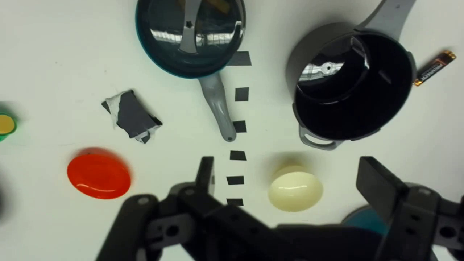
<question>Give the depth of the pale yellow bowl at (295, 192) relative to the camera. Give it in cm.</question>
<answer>42.9 centimeters</answer>
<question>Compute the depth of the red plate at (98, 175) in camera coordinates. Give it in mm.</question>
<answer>424 millimeters</answer>
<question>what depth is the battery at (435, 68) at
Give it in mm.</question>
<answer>317 millimeters</answer>
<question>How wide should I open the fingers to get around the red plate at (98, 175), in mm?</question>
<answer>96 millimeters</answer>
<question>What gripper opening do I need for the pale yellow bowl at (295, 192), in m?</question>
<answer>0.076 meters</answer>
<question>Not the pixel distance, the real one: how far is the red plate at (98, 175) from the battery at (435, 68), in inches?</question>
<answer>19.2 inches</answer>
